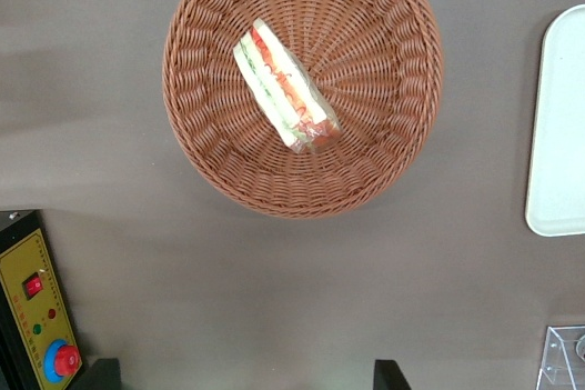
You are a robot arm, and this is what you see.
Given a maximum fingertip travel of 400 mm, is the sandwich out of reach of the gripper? no
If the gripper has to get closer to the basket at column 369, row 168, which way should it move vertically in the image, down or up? up
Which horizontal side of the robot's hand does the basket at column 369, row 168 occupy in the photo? right
